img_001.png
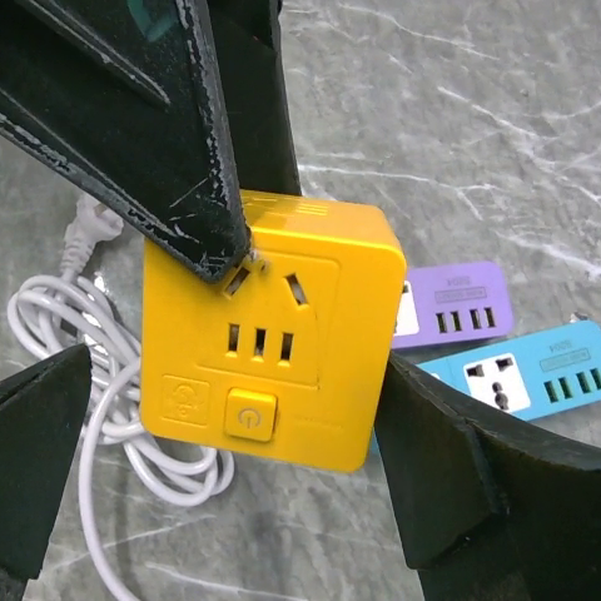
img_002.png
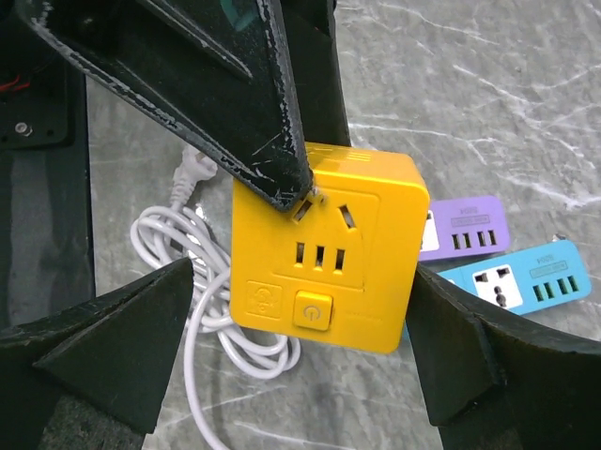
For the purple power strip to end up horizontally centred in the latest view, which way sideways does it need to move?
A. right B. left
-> B
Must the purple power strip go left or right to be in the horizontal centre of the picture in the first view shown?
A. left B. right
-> A
